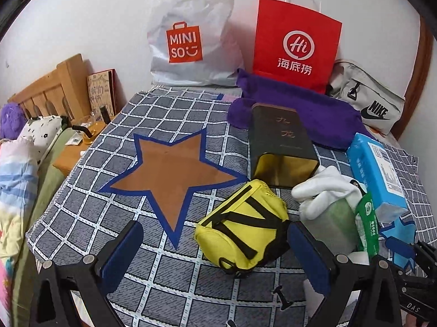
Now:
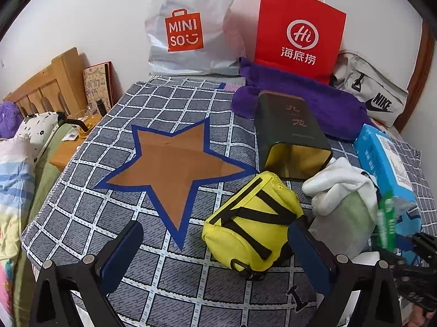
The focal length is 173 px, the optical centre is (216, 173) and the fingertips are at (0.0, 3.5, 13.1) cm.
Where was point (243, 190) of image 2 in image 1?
[233, 196]
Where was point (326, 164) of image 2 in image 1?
[314, 172]
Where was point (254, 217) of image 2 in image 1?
[242, 221]
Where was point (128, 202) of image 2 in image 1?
[130, 205]
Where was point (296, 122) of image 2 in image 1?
[285, 134]
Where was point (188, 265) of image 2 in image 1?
[182, 262]
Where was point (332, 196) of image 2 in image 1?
[319, 202]
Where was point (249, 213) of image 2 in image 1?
[237, 217]
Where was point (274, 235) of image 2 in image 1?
[260, 237]
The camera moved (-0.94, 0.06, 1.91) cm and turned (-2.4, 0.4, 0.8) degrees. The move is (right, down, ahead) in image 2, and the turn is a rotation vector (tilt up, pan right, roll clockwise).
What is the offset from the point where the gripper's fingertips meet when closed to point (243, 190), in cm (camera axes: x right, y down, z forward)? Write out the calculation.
Same point in image 1: (233, 196)
Lens distortion: small
Without the rotation = (233, 196) rotated by (2.4, -0.4, -0.8) degrees = (232, 188)
Shift in x = 232 - 243 = -11 px
Pixels from centre = 232 - 216 = 16 px
Depth = (focal length × move right - pixels from centre × move ahead) / shift = (173 × (-0.94) - 16 × 1.91) / (-11) = (-162.62 - 30.56) / (-11) = -193.18 / (-11) = 17.6 cm
Right of the camera = (x - centre x) × depth / focal length = (243 - 216) × 17.6 / 173 = 2.7 cm
Down from the camera = (y - centre y) × depth / focal length = (190 - 173) × 17.6 / 173 = 1.7 cm
From the fingertips = (right, down, depth) - fingertips = (2.7, 1.7, 17.6) - (0.0, 3.5, 13.1) = (2.7, -1.8, 4.5) cm
Between the fingers? no
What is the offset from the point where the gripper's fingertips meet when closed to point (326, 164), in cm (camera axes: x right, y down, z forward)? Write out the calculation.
Same point in image 1: (314, 172)
Lens distortion: too large to triangulate
Depth by eye ≈ 17.8 cm
Right of the camera ≈ 13.3 cm
Down from the camera ≈ -1.0 cm
From the fingertips = (right, down, depth) - fingertips = (13.3, -1.0, 17.8) - (0.0, 3.5, 13.1) = (13.3, -4.5, 4.7) cm
Between the fingers? no
